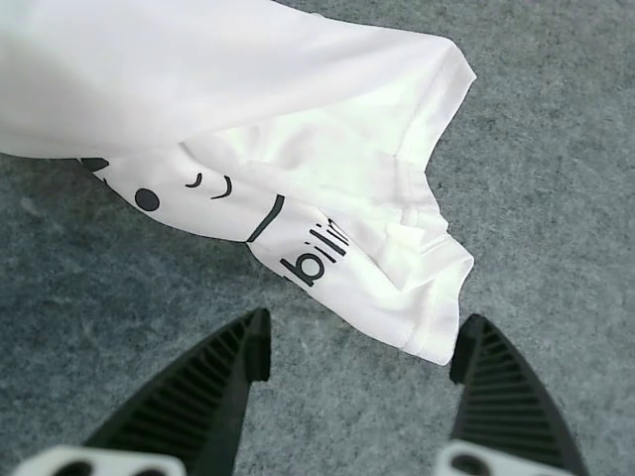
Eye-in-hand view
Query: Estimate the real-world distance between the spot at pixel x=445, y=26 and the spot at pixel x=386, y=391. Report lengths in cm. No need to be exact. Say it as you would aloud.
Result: Twenty-two centimetres.
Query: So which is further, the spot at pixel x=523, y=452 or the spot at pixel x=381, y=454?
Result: The spot at pixel x=381, y=454.
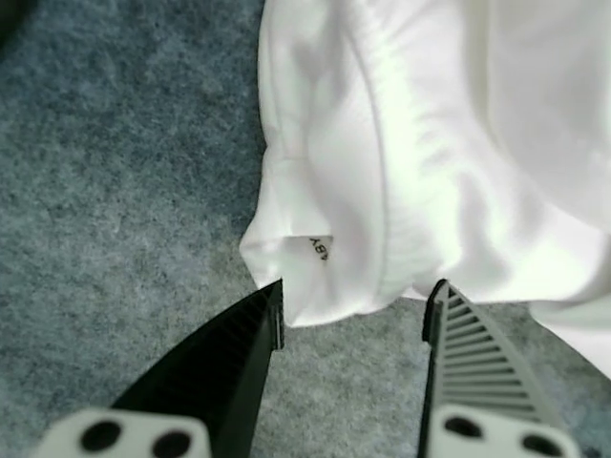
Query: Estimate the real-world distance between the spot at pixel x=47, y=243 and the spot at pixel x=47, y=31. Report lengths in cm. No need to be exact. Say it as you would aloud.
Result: Six centimetres.
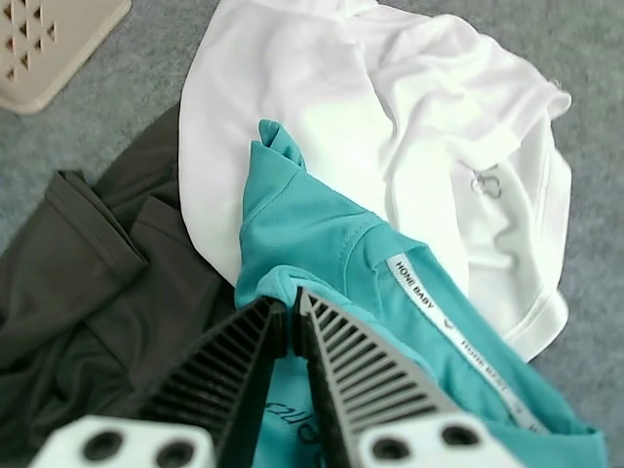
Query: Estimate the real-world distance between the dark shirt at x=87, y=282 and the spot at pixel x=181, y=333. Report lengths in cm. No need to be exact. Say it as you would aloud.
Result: Six centimetres.
